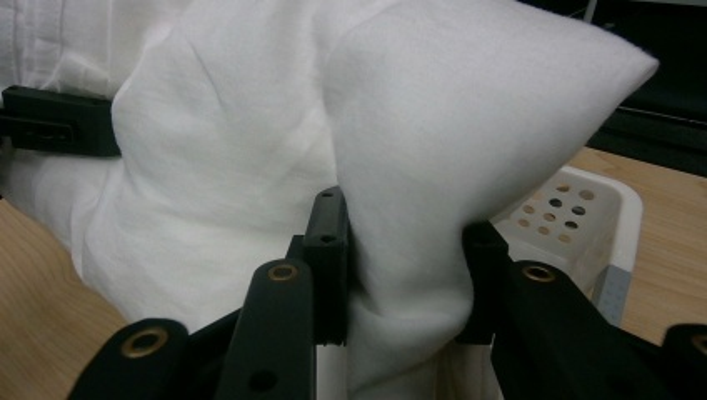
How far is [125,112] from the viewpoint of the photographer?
13.4 centimetres

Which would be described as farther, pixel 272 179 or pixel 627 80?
pixel 272 179

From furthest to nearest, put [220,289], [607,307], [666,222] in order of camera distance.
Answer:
[666,222], [607,307], [220,289]

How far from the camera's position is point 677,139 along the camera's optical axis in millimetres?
703

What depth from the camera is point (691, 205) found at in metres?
0.305

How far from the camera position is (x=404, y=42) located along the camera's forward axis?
0.083 m

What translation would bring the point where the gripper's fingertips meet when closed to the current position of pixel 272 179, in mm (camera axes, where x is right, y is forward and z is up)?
(-35, 5, 13)

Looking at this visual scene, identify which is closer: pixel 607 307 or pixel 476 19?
pixel 476 19

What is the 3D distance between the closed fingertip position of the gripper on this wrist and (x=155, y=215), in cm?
8.0

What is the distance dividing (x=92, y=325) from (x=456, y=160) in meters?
0.339

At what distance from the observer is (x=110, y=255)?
132 millimetres

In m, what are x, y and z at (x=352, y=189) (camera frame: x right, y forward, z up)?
(0.000, 0.092, 0.003)

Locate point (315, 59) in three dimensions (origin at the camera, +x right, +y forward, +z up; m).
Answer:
(-0.011, 0.107, 0.041)

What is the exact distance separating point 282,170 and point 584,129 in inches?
3.20

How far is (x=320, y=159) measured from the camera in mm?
108

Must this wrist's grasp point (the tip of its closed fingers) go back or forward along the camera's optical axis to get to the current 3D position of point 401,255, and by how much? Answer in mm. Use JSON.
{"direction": "back", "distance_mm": 30}

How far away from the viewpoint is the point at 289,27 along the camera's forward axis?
0.107m

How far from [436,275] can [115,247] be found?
11.6cm

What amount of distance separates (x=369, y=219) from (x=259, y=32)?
69mm

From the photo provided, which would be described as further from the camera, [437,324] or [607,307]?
[607,307]

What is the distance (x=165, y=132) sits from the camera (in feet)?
0.420

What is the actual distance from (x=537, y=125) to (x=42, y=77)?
0.178 metres

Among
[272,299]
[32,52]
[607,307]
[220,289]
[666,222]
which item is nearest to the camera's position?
[272,299]

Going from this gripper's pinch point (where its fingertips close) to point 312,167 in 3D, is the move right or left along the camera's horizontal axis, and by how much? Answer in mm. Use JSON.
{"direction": "left", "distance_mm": 21}

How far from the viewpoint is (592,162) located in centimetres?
35.1

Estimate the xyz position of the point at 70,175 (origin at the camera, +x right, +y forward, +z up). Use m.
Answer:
(-0.119, 0.151, 0.010)

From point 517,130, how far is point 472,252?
0.026 meters
